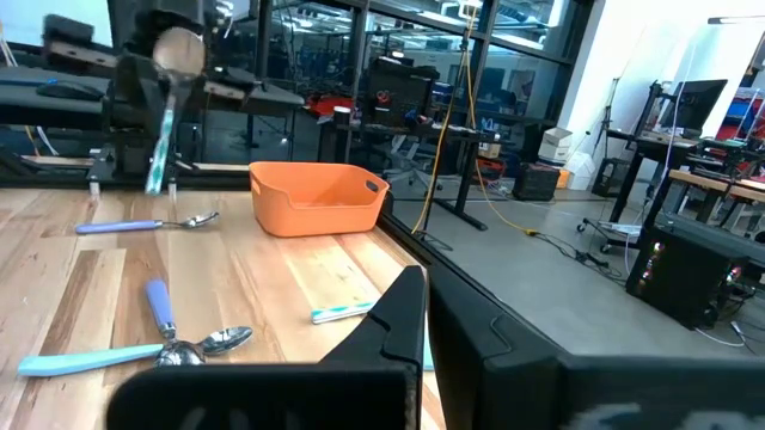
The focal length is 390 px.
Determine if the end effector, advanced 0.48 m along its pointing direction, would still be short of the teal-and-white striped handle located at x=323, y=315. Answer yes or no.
No
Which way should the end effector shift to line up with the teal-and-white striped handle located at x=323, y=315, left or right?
left
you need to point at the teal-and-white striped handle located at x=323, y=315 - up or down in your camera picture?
down
